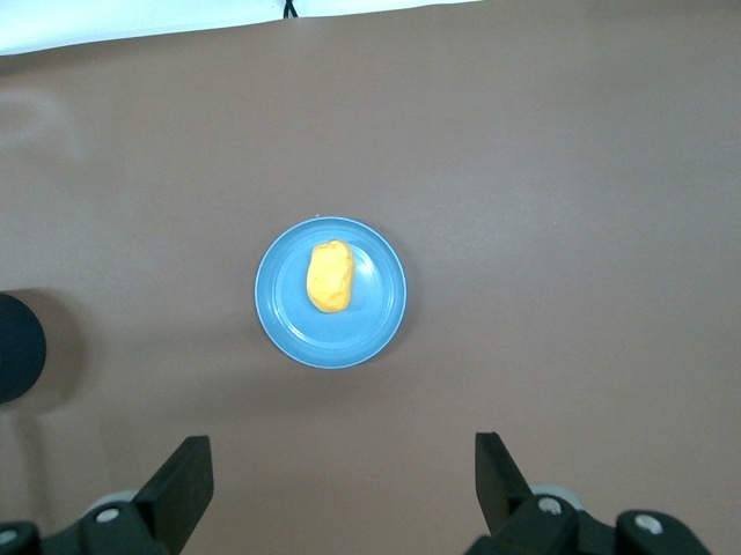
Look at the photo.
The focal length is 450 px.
1. In which vertical direction, as seen in the image, should the gripper move to get closer to the yellow potato? Return JSON.
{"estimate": "up"}
2. In this gripper-camera shot, is the plate at (340, 340) positioned more than 79 cm from the fingertips, measured point to point? Return JSON.
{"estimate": false}
3. Which horizontal direction, as seen in the wrist camera image, should the yellow potato be moved so it's aligned with the gripper? Return JSON.
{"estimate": "right"}
